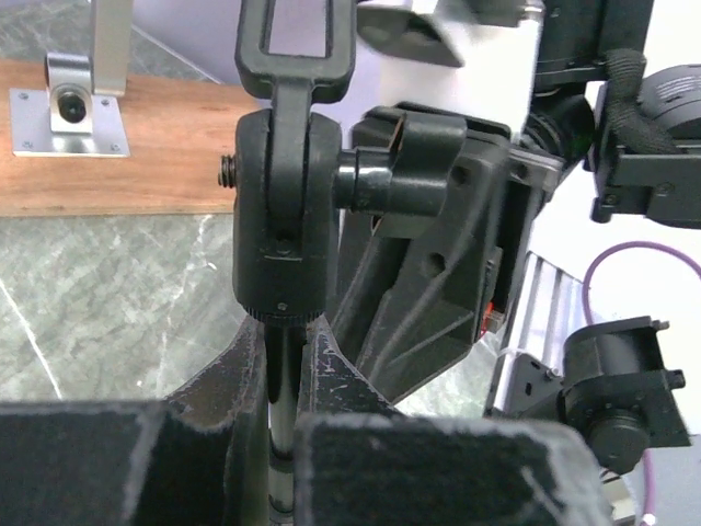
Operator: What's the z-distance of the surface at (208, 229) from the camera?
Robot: The distance between the lens and the surface at (208, 229) is 44.7 centimeters.
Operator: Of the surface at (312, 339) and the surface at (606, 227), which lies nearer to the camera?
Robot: Of the surface at (312, 339) and the surface at (606, 227), the lower depth value goes to the surface at (312, 339).
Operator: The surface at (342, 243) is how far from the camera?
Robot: The estimated depth of the surface at (342, 243) from the camera is 19.6 centimeters.
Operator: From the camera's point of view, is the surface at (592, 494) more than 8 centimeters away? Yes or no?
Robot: no
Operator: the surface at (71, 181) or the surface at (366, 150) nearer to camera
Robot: For the surface at (71, 181) versus the surface at (366, 150), closer to the camera is the surface at (366, 150).
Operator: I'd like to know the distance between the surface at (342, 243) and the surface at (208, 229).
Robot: A string stretched from the surface at (342, 243) to the surface at (208, 229) would measure 28.5 centimeters.
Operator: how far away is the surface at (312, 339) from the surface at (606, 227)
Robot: Straight-line distance, the surface at (606, 227) to the surface at (312, 339): 58.1 centimeters.
